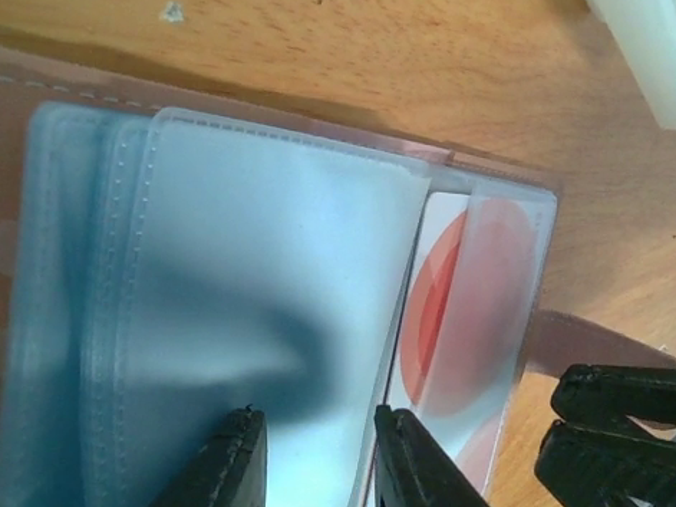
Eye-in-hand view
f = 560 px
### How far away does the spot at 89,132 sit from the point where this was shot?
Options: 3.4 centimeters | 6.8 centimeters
6.8 centimeters

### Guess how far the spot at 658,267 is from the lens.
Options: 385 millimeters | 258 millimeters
258 millimeters

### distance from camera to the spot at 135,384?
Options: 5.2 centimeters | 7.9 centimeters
7.9 centimeters

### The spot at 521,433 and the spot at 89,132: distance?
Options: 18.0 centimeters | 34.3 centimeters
18.0 centimeters

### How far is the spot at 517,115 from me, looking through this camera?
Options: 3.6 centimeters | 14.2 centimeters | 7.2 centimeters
14.2 centimeters

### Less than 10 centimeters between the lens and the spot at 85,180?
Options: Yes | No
Yes

